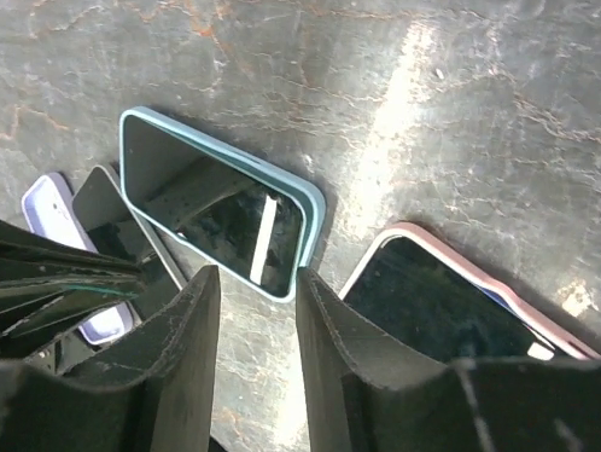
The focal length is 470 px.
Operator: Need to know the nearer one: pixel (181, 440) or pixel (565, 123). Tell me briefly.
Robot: Pixel (181, 440) is nearer.
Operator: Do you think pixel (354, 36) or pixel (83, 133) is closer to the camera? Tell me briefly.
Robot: Pixel (354, 36), it seems.
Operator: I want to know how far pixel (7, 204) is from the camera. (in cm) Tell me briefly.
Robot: Close to 46.0 cm.
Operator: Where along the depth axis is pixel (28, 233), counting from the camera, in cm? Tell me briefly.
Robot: 20.9 cm, roughly.
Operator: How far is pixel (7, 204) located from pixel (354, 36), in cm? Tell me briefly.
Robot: Around 41.1 cm.
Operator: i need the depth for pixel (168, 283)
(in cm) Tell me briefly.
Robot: Looks like 33.6 cm.
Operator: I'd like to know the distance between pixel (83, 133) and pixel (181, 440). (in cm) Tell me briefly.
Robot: About 32.8 cm apart.
